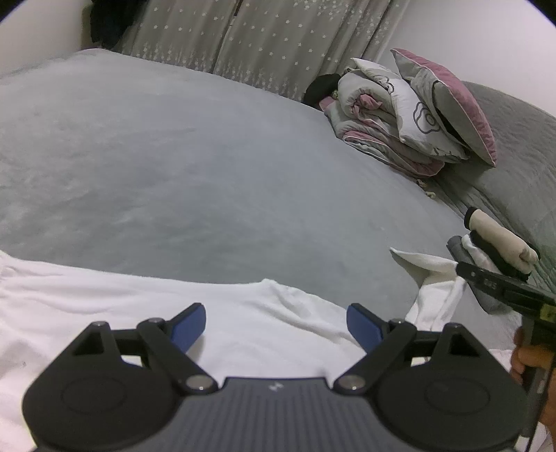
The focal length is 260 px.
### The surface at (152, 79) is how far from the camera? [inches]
25.8 in.

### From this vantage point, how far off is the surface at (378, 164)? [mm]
812 mm.

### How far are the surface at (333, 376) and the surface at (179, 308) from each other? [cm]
12.5 cm.

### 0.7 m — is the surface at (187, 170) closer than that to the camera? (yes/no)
Yes.

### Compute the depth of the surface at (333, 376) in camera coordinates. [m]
0.176 m.

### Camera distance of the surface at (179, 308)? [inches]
6.7 in.

